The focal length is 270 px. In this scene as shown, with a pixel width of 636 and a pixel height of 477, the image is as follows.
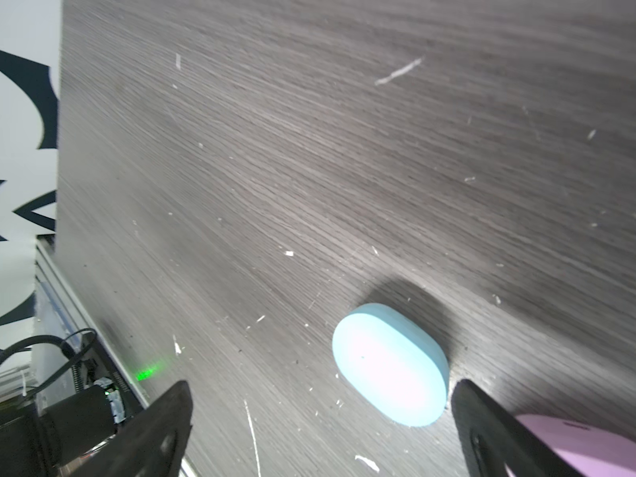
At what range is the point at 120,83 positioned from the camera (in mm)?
278

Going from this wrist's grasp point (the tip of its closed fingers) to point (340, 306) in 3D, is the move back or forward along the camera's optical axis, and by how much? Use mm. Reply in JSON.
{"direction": "forward", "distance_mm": 73}

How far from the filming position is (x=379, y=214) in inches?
5.83

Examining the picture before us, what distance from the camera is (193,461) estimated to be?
282 mm

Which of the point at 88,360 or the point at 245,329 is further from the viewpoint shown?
the point at 88,360

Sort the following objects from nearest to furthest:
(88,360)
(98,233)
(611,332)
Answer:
1. (611,332)
2. (98,233)
3. (88,360)

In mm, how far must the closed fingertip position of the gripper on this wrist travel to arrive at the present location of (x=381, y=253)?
77

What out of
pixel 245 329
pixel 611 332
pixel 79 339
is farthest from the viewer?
pixel 79 339

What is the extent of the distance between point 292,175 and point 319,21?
0.272ft

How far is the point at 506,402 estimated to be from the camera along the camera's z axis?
0.124 meters

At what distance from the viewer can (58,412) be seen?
302 millimetres

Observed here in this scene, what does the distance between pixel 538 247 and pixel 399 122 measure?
0.274 feet

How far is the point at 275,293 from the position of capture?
196mm

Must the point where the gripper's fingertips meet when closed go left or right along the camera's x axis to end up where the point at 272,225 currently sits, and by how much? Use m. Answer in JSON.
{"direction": "left", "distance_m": 0.036}

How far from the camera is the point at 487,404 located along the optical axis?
2.95 inches

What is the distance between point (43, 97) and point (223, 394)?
0.463 metres

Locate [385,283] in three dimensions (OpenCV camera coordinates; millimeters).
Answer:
(38, 24, 151)

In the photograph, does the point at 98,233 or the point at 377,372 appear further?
the point at 98,233

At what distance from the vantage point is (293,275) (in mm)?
185

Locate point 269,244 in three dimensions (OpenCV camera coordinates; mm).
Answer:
(-35, 4, 194)

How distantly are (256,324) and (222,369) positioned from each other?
0.066 m

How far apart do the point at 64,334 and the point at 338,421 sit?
1.590ft

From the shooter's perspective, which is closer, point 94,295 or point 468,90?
point 468,90

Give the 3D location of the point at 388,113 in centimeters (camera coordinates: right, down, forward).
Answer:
(3.7, -6.1, 14.0)

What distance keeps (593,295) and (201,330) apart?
0.270 metres

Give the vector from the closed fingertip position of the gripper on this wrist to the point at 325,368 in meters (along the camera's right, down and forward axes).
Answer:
(0.001, 0.031, 0.085)

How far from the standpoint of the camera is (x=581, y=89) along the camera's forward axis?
10.0 centimetres
